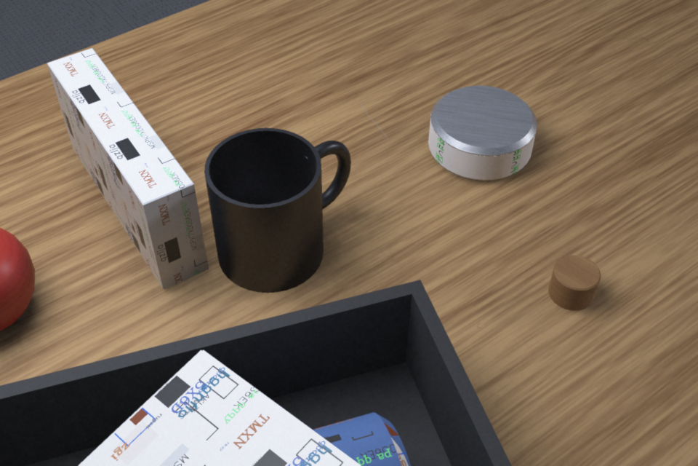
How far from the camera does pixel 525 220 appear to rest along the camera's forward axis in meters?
0.676

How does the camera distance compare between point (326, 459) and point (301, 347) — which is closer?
point (326, 459)

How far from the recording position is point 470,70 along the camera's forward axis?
0.802 metres

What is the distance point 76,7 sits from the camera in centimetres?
233.6

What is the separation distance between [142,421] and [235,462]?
6.4cm

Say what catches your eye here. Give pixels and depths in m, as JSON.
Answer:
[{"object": "mug", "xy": [274, 230], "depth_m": 0.580}, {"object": "cylinder", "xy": [574, 282], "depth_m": 0.602}]

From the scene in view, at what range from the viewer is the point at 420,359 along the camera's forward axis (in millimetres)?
546

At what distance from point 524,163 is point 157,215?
0.982 feet

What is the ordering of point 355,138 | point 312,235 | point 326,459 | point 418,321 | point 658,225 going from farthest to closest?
point 355,138, point 658,225, point 312,235, point 418,321, point 326,459

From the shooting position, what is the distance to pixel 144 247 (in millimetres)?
624

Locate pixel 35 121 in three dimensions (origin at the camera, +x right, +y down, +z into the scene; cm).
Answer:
(-26.7, -9.5, 75.2)

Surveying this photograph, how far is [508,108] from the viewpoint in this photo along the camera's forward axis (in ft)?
2.333

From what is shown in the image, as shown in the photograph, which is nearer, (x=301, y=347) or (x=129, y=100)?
(x=301, y=347)

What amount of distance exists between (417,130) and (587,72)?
178 mm

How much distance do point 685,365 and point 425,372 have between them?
0.598ft

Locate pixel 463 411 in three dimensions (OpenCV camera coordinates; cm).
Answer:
(6.3, 9.7, 48.3)

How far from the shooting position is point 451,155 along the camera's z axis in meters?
0.693

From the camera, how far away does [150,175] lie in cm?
58.1
